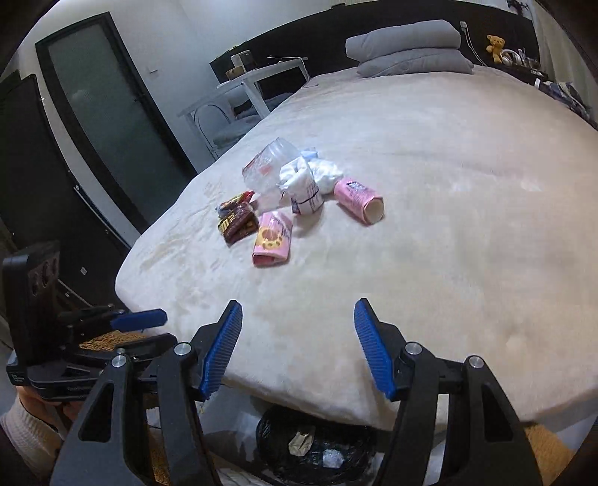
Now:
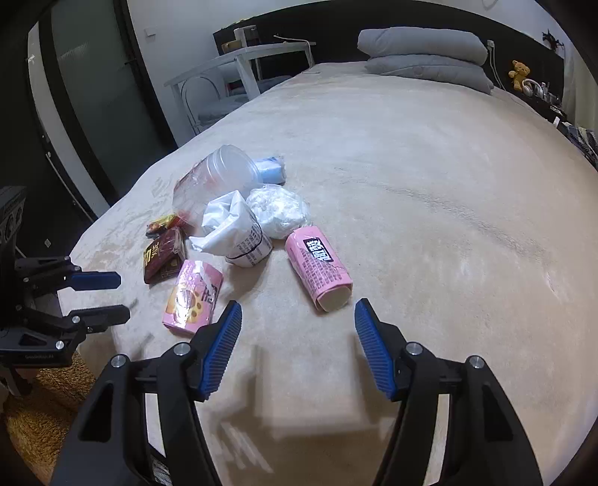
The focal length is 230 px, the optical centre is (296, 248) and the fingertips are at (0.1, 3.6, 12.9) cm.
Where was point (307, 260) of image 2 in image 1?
[352, 192]
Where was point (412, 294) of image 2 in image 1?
[422, 204]
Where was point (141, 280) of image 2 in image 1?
[219, 245]
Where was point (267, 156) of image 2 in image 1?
[302, 149]
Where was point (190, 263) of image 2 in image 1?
[268, 213]
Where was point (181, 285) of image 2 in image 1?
[264, 227]
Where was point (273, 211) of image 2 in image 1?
[321, 173]
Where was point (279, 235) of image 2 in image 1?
[327, 190]
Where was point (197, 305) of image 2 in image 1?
[279, 238]
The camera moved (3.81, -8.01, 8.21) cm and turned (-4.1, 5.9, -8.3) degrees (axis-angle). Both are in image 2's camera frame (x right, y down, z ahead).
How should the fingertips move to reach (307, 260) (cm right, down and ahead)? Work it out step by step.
Same point in image 1: (352, 192)
Lens distortion: small
Without the rotation = (352, 192) rotated by (4.1, -5.9, 8.3) degrees = (337, 183)
Disparity in y = 183 - 260 = -77 px
Pixels from centre = 183 - 248 = -65 px
Depth = (focal length * move down - pixels from centre * move ahead) / disparity = (230 * (-8.01) - (-65) * 8.21) / (-77) = (-1842.3 - (-533.65)) / (-77) = -1308.65 / (-77) = 17.0 cm
Right of the camera = (x - centre x) * depth / focal length = (307 - 296) * 17.0 / 230 = 0.8 cm
Down from the camera = (y - centre y) * depth / focal length = (260 - 248) * 17.0 / 230 = 0.9 cm
Offset = (right, down, depth) - fingertips = (0.8, 0.9, 17.0) - (0.1, 3.6, 12.9) = (0.7, -2.7, 4.1) cm
Between the fingers? no
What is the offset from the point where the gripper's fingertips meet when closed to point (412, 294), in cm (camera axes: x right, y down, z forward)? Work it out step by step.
Same point in image 1: (422, 204)
Lens distortion: too large to triangulate
Depth by eye: about 15.3 cm
Right of the camera: about 8.7 cm
Down from the camera: about 3.5 cm
Offset = (right, down, depth) - fingertips = (8.7, 3.5, 15.3) - (0.1, 3.6, 12.9) = (8.6, -0.1, 2.4) cm
Between the fingers? no
